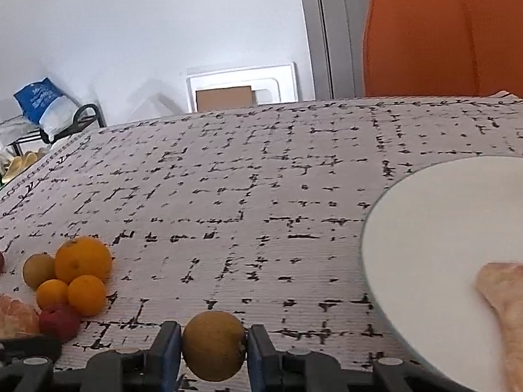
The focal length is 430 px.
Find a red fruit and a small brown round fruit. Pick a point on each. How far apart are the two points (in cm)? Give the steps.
Red fruit: at (61, 324), depth ~ 23.1 cm
Small brown round fruit: at (212, 337), depth ~ 12.4 cm
Offset across the image ~ 9.2 cm
Depth offset = 23.1 - 12.4 = 10.7 cm
Total distance = sqrt(offset across the image**2 + depth offset**2) = sqrt(9.2**2 + 10.7**2) = 14.1 cm
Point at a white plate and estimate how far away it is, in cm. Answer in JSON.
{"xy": [459, 216], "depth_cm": 23.0}
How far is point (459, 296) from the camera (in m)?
0.20
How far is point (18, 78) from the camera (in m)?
1.93
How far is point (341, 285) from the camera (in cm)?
23.0
